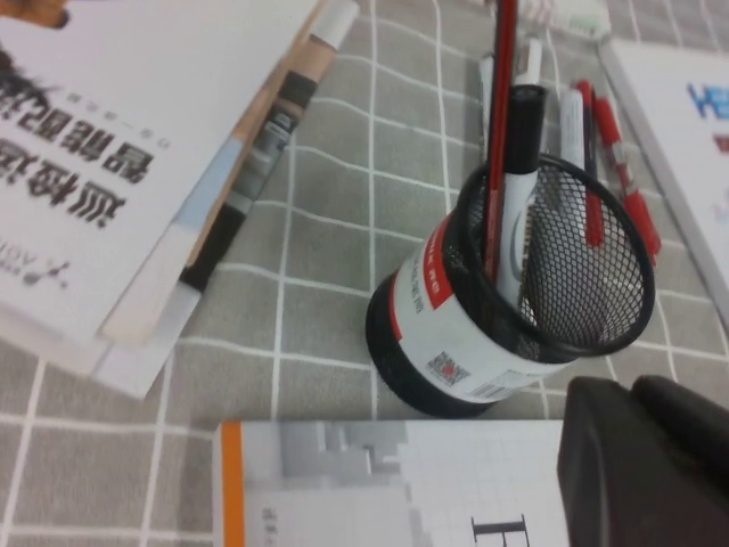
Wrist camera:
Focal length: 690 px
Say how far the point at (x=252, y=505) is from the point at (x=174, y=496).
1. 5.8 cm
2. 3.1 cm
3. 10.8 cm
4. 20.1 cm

2

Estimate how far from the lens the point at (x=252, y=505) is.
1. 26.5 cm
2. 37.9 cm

1

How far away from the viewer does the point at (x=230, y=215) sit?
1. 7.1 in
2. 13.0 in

2

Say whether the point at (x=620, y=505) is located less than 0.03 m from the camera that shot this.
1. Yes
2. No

2

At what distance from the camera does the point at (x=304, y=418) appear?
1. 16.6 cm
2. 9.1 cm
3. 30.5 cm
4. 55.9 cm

3

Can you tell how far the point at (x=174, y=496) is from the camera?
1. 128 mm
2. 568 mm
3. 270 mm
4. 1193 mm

3

